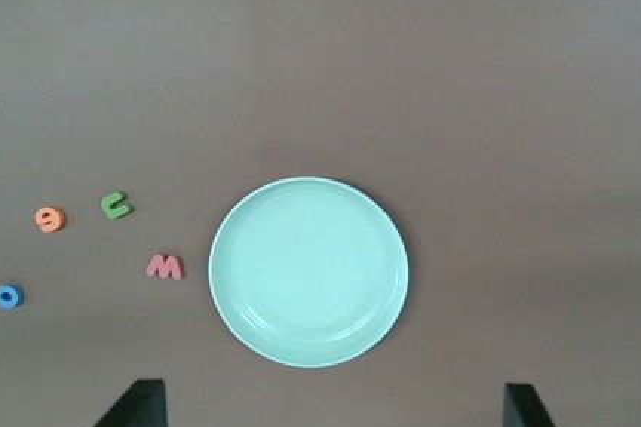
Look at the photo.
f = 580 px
How wide must the gripper open to fit around the blue plate?
Answer:
19.7 cm
Say the depth of the blue plate.
Answer:
58.8 cm
